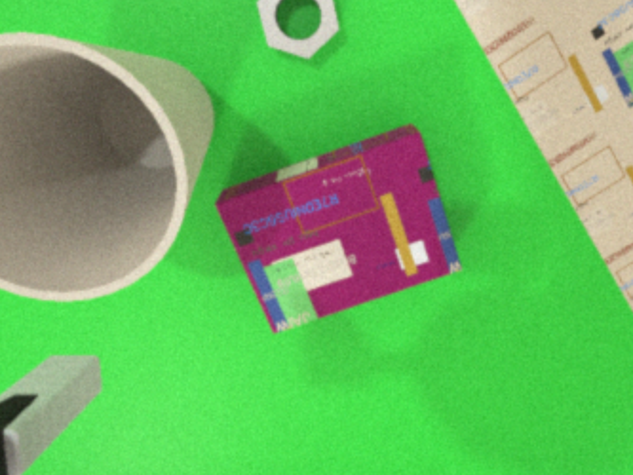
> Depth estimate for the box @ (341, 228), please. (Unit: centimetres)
The depth is 25.6 cm.
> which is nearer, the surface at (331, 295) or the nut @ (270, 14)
I'd say the nut @ (270, 14).
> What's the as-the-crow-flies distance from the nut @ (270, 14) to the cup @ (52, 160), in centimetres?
Somewhere around 10.8 cm.
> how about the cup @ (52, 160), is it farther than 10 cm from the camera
yes
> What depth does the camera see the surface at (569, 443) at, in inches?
The depth is 13.3 in.
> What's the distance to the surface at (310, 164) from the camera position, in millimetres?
Around 256 mm.
